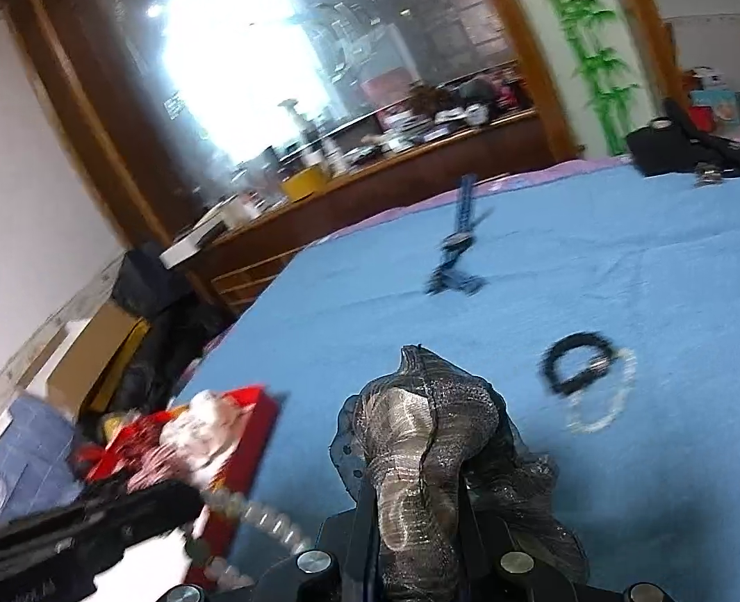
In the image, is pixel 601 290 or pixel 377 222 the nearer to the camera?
pixel 601 290

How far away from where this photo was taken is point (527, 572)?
0.07 metres

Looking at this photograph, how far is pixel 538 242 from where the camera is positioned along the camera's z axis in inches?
17.88

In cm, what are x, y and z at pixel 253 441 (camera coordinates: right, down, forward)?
(-10.6, 12.3, 35.9)

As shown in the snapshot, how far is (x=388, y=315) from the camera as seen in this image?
46.6 centimetres

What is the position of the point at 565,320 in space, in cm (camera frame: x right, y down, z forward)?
(15.7, 1.2, 32.0)

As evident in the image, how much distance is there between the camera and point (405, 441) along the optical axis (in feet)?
0.33

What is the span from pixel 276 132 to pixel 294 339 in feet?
2.82

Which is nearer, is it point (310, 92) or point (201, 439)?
point (201, 439)

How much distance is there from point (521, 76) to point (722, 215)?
1.726 ft

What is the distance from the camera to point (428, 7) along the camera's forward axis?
802mm

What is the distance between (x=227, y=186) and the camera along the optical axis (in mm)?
1374

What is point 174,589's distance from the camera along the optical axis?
0.06m

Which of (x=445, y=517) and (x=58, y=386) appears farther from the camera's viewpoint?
(x=58, y=386)

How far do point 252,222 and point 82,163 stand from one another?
92.5 cm

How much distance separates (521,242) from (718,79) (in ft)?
13.26

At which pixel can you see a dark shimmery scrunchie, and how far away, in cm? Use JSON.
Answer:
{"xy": [423, 438], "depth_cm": 9.8}

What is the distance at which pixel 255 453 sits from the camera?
13.92 inches

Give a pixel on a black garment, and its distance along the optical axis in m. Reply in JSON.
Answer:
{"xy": [694, 153], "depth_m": 0.427}
